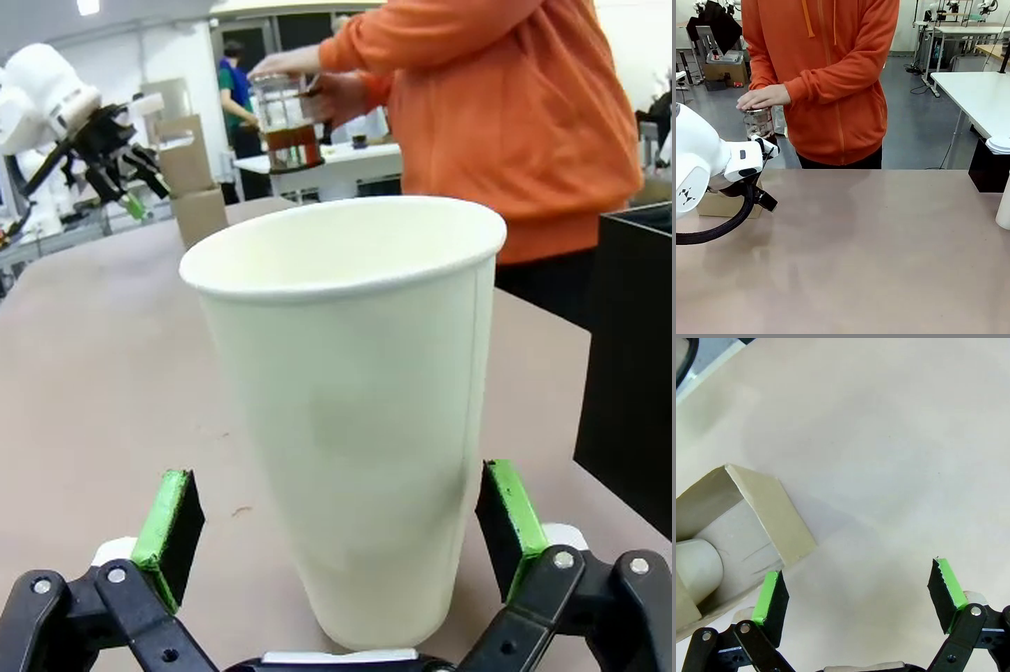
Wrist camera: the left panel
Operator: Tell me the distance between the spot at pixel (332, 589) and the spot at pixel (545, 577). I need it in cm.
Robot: 8.9 cm.
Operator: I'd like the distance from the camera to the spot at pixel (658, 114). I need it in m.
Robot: 3.610 m.
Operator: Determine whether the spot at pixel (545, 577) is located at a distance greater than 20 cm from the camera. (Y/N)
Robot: N.
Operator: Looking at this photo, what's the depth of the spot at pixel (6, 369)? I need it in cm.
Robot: 48.8 cm.
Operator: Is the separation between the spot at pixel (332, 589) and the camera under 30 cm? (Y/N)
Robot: Y.
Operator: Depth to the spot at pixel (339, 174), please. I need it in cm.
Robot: 191.6 cm.
